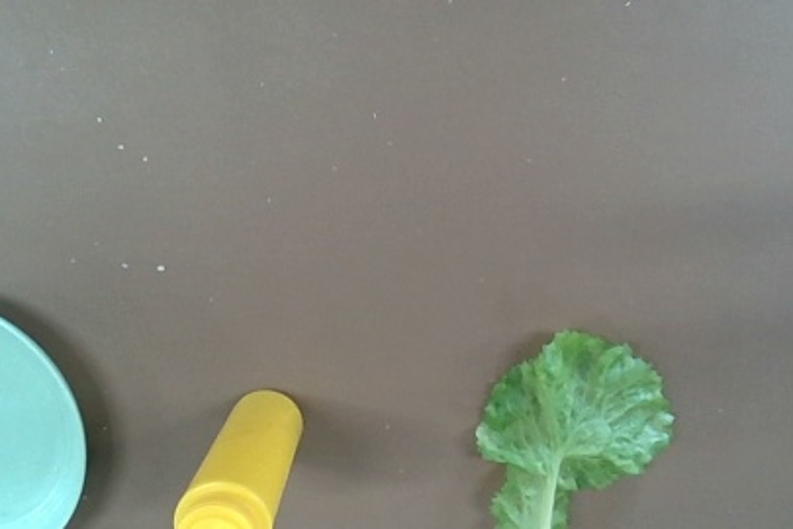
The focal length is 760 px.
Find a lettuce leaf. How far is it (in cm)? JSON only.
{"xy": [576, 420], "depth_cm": 48.0}
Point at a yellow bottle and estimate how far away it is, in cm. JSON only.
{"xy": [224, 514], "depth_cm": 35.1}
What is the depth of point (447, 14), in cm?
43.7
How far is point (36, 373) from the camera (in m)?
0.481
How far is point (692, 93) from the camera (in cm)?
44.7
